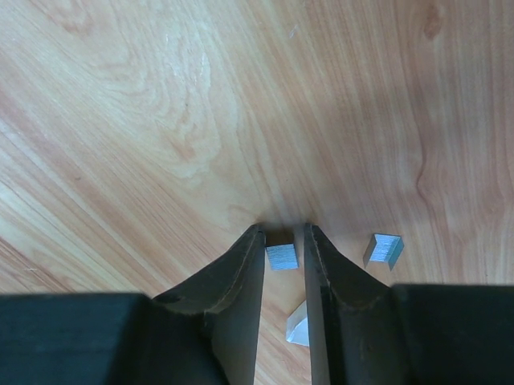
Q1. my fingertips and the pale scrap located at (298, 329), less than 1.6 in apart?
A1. No

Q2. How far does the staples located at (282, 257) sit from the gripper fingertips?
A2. Distance is 1.6 cm.

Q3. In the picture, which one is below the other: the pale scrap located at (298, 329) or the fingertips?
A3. In the picture, the pale scrap located at (298, 329) is below the fingertips.

